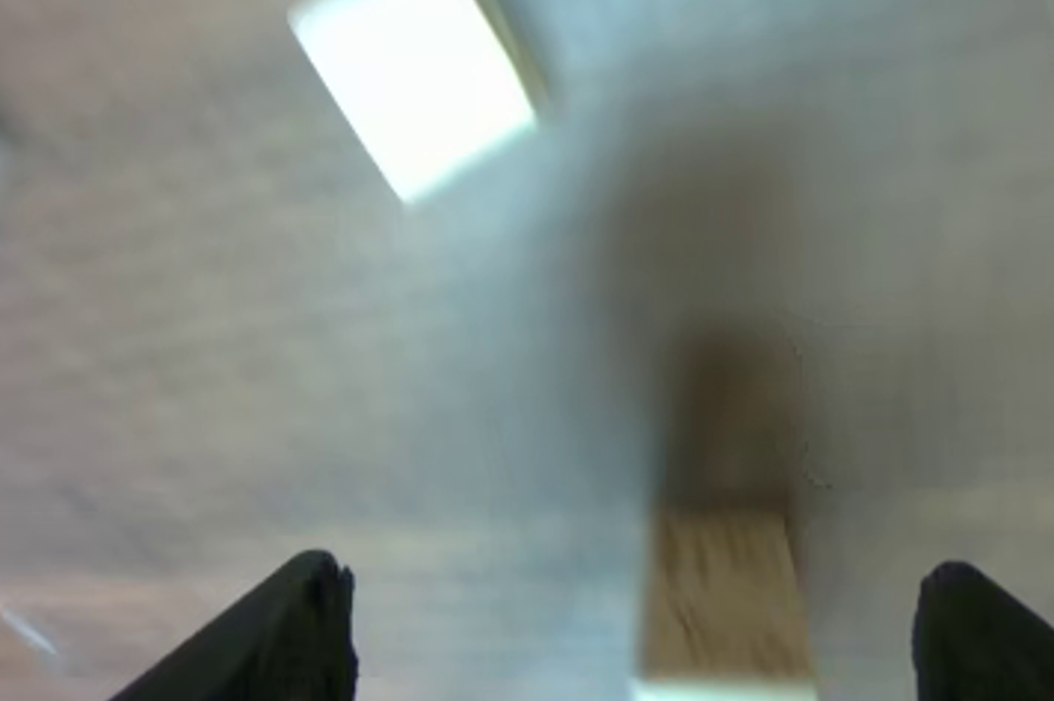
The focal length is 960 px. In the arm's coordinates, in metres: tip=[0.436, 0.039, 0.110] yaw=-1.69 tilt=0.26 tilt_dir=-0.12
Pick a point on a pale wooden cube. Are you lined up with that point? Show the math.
Pale wooden cube: at (729, 681)
Going straight down, the gripper lands at: (660, 332)
Error right in the image ≈ 0.012 m
Error up in the image ≈ -0.047 m
Image right, in the arm's axes = (cos(yaw), sin(yaw)) = (cos(-1.69), sin(-1.69)) = (-0.119, -0.993)
Image up, in the arm's axes = (-sin(yaw), cos(yaw)) = (0.993, -0.119)
Move = error right × image right + error up × image up = 0.012 × (-0.119, -0.993) + (-0.047) × (0.993, -0.119) = (-0.048, -0.006) m
Target = tip + move = (0.436, 0.039) + (-0.048, -0.006) = (0.388, 0.033) m
Length of the move = √((-0.048)² + (-0.006)²) = 0.048 m
Lined up (within 0.02 m)? 0.048 ≥ 0.02, so no
